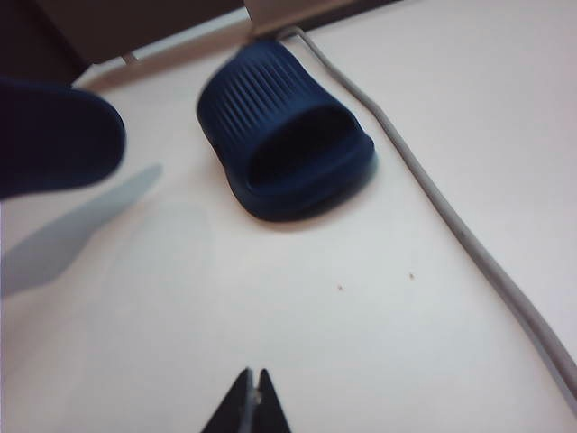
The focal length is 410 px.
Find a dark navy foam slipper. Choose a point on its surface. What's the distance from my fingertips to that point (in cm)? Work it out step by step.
Where the fingertips would meet: at (255, 374), depth ≈ 9.6 cm
Dark navy foam slipper: at (289, 144), depth ≈ 32.6 cm
Forward = object depth - fingertip depth = 32.6 - 9.6 = 23.0 cm
Right of the fingertips ≈ 0.6 cm
Down from the fingertips ≈ -9.3 cm
Straight-line distance = sqrt(forward^2 + right^2 + down^2) = sqrt(23.0^2 + 0.6^2 + (-9.3)^2) = 24.8 cm
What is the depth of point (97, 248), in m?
0.39
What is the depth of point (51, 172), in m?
0.32
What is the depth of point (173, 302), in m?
0.30
